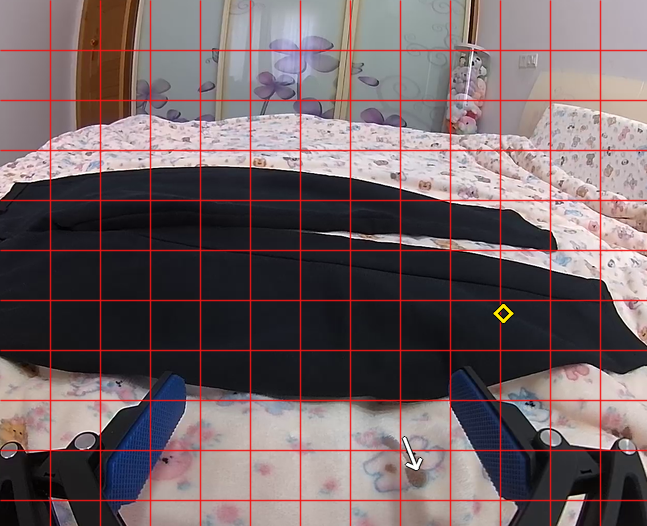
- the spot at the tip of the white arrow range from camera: 11 cm
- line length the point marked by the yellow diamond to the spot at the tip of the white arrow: 15 cm
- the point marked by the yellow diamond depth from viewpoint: 22 cm
